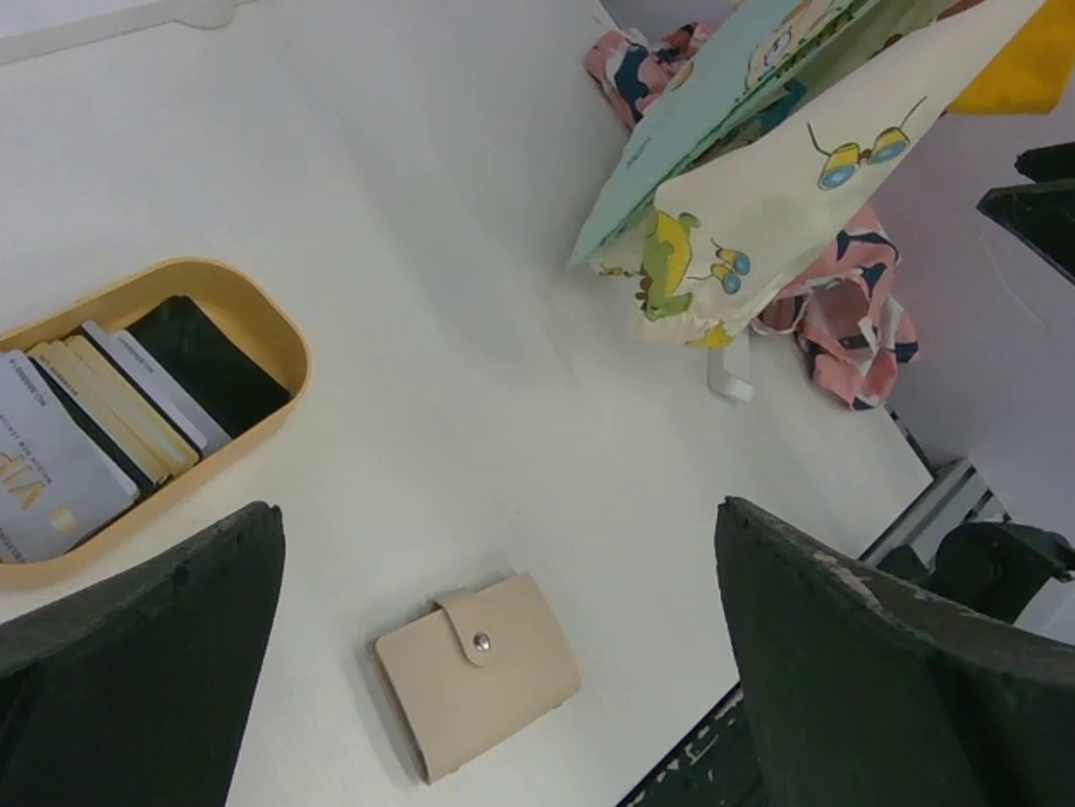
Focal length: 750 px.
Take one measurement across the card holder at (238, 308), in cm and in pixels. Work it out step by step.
Real size ~ 10.4 cm
Edge pixels: (46, 319), (147, 521)
Size in the image = sqrt((147 - 46)**2 + (521 - 319)**2) = 226 px
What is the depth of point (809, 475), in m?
0.643
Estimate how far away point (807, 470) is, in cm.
64.4
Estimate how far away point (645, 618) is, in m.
0.487
